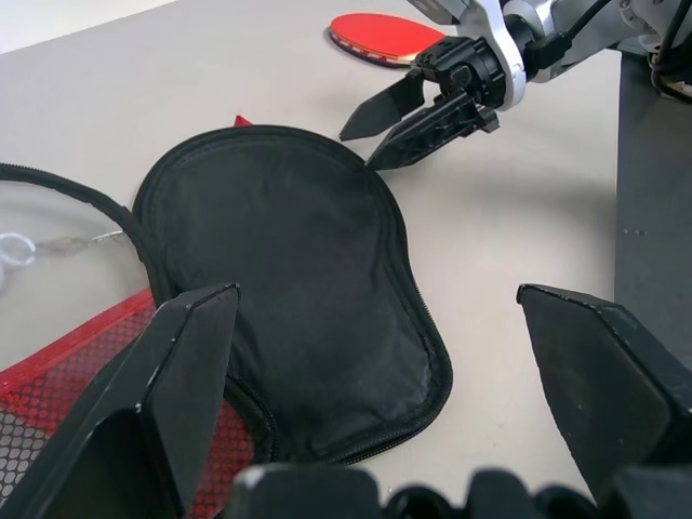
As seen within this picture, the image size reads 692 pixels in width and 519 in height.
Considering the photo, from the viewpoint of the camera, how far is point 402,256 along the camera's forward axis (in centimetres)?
27.2

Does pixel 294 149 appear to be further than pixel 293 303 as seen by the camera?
Yes

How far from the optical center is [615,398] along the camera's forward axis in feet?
0.224

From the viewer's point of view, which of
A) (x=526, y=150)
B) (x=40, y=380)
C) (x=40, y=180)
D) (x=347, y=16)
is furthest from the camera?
(x=347, y=16)

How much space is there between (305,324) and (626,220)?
27.9 centimetres

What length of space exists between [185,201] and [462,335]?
197 mm

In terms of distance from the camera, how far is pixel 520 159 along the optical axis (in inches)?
14.92

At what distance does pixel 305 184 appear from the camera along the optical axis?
0.308 m

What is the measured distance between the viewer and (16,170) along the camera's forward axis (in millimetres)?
262

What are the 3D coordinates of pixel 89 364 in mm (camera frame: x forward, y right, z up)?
(201, -122, -49)

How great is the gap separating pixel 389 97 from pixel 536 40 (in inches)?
4.17

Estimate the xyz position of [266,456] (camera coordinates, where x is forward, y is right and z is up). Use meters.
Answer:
(0.184, -0.034, -0.084)

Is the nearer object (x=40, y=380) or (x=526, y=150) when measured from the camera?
(x=40, y=380)

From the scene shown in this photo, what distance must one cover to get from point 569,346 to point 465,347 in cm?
16.8

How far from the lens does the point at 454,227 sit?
30.8cm

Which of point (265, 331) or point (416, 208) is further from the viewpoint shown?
point (416, 208)

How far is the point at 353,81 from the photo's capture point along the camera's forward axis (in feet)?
1.477

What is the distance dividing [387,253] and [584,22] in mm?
191

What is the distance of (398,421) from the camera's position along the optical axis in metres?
0.203

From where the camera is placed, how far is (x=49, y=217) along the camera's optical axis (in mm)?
270

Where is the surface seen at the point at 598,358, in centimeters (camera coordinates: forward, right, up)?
(7.3, 4.3, -1.7)

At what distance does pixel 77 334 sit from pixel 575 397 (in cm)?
22.2

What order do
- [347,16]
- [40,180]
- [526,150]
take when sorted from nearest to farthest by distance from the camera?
1. [40,180]
2. [526,150]
3. [347,16]
